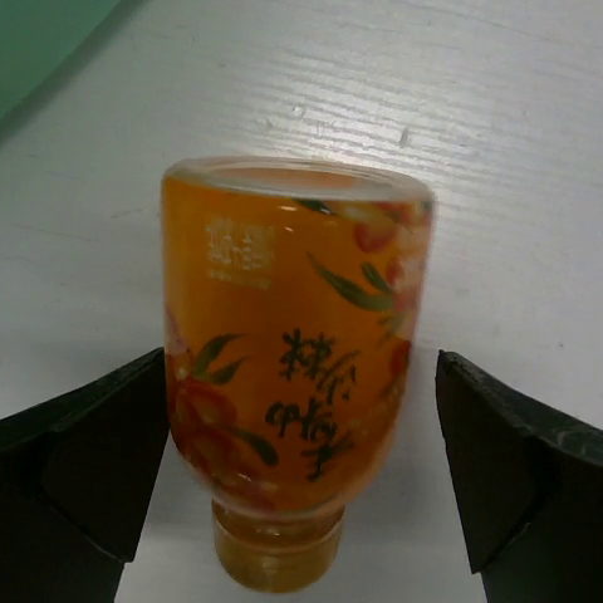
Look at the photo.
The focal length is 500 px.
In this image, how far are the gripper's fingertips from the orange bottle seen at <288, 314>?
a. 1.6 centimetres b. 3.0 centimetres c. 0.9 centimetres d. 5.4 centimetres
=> d
